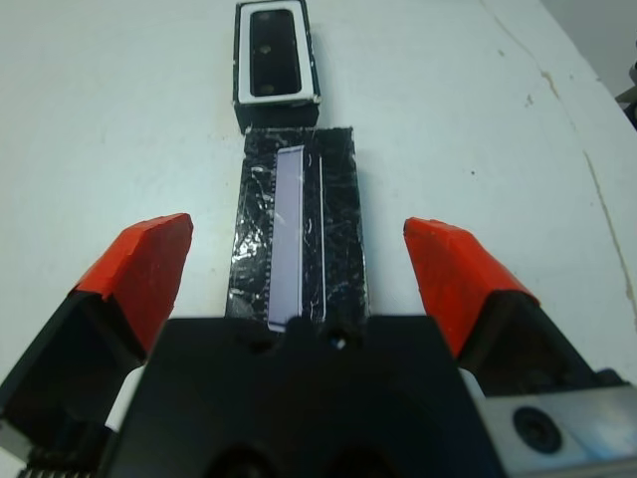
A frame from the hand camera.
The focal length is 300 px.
<question>Checking: how far is point (x=418, y=121) from my camera right now?</question>
<answer>0.192 meters</answer>
<question>Estimate how far point (x=389, y=191) lies from point (x=72, y=104) in the physical scene.</question>
<answer>0.230 meters</answer>
<question>Please estimate how far point (x=277, y=145) lies from point (x=444, y=197).</question>
<answer>0.096 meters</answer>
<question>Estimate, in the real 3D scene, the distance from point (x=418, y=121) to point (x=539, y=254).</question>
<answer>0.105 meters</answer>
<question>checking depth order, point (x=72, y=104) or point (x=389, y=191) nearer the camera?</question>
<answer>Point (x=389, y=191)</answer>
